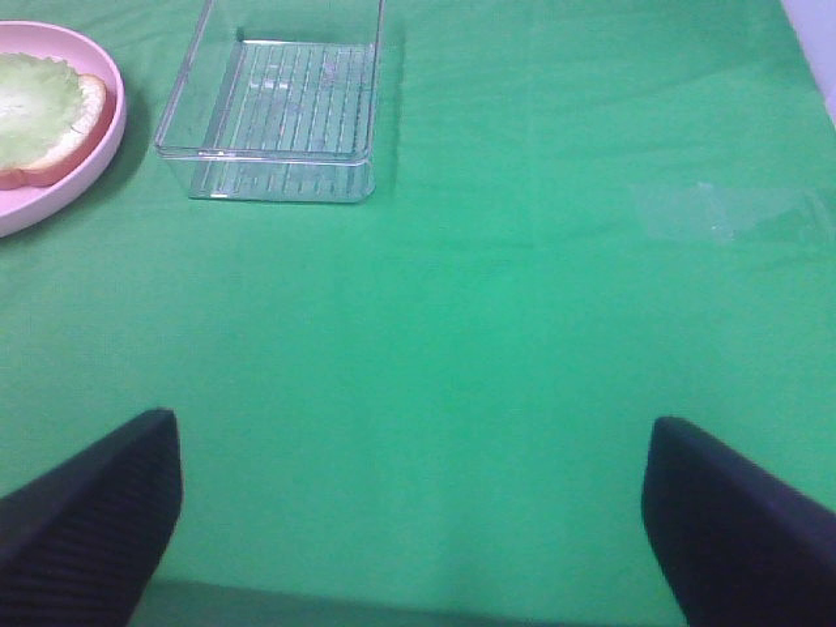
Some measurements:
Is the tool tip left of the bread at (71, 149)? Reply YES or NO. NO
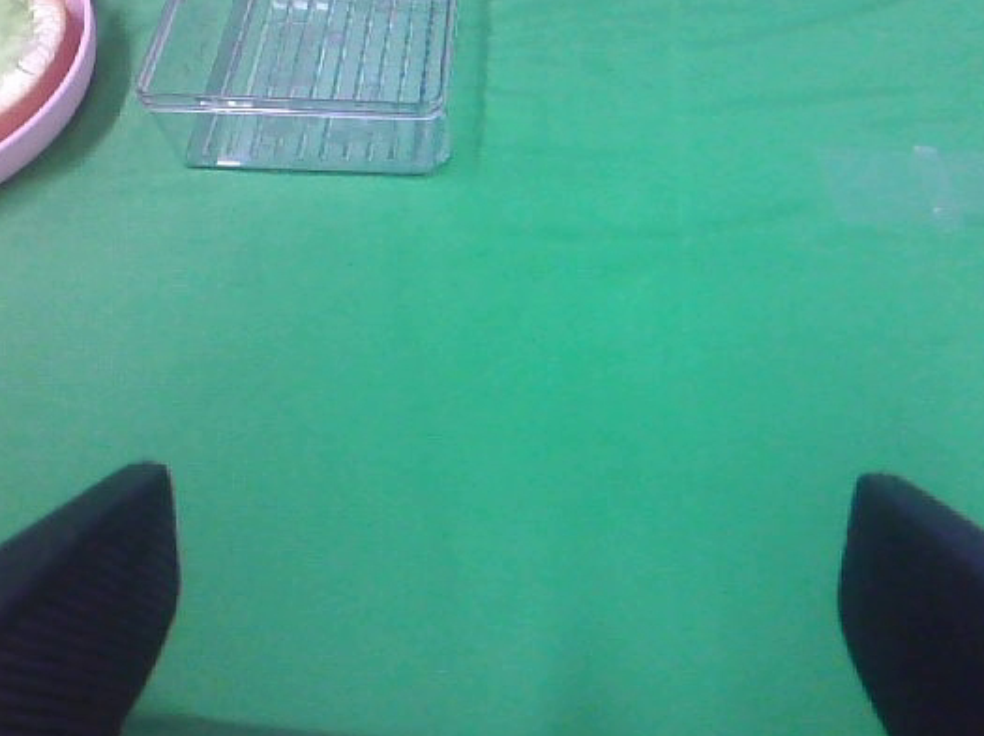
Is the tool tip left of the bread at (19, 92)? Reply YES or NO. NO
